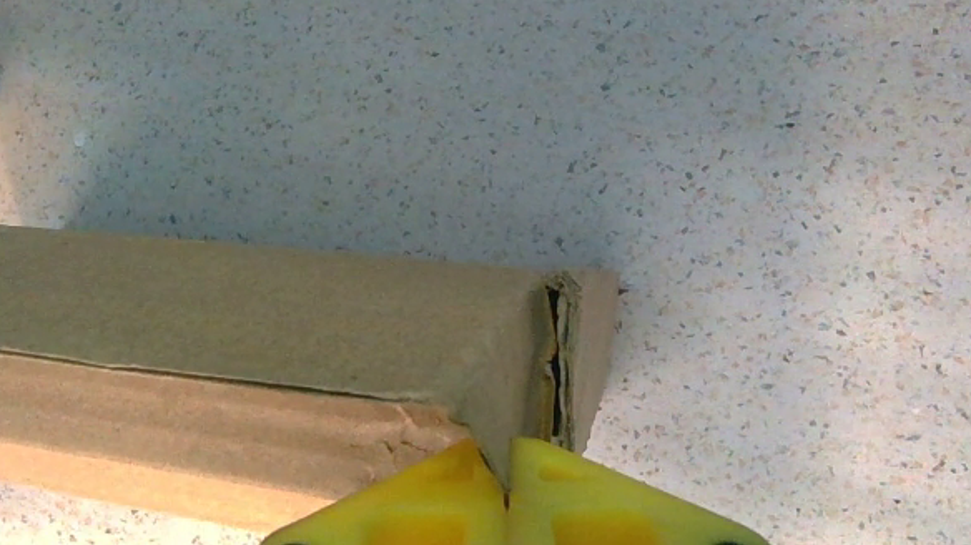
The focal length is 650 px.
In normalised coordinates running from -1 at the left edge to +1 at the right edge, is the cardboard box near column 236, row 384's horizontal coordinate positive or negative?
negative
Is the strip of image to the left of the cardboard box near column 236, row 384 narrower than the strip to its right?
yes
